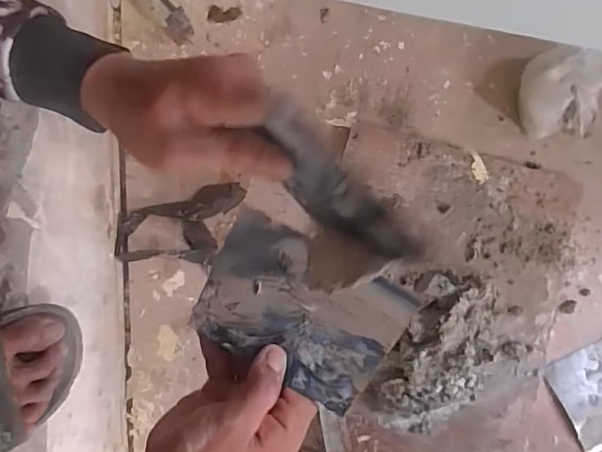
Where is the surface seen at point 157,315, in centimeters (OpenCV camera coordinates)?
(-21.8, 13.5, 75.3)

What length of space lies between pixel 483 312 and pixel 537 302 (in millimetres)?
107

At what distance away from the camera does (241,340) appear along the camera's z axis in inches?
13.69

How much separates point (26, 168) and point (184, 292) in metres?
0.313

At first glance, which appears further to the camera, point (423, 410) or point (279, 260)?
point (423, 410)

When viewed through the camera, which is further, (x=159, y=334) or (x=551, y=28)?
(x=159, y=334)

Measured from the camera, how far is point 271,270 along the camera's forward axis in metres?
0.363

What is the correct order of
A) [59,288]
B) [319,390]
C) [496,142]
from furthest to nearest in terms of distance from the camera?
[496,142] → [59,288] → [319,390]

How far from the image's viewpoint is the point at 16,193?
1.648ft

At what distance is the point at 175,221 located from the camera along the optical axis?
30.37 inches

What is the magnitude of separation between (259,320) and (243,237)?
61 millimetres

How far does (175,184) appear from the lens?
773 mm

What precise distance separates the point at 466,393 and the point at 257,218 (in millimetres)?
496

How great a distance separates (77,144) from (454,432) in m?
0.652

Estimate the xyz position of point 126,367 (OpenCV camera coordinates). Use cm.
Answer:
(-25.8, 20.8, 73.3)

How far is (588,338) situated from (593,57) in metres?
0.415

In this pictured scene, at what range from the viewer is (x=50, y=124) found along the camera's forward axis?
0.560m

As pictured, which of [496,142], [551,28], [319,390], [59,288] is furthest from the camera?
[496,142]

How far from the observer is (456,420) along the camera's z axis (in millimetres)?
736

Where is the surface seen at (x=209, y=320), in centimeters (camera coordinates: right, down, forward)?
(-6.5, 6.6, 35.2)

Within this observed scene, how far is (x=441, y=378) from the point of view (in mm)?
694

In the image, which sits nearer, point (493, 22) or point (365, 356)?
point (365, 356)

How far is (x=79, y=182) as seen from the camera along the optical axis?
642 millimetres
